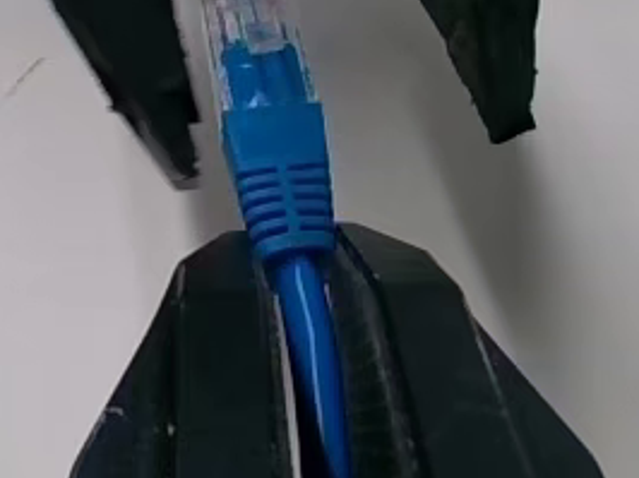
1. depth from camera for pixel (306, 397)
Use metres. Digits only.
0.081
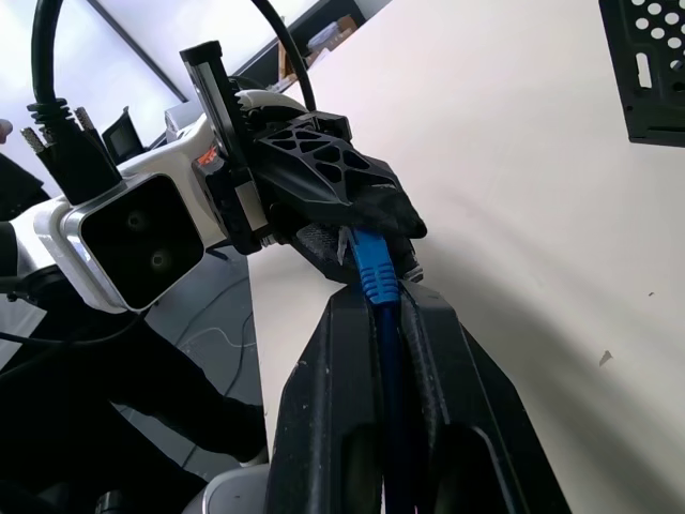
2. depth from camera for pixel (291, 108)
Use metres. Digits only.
0.188
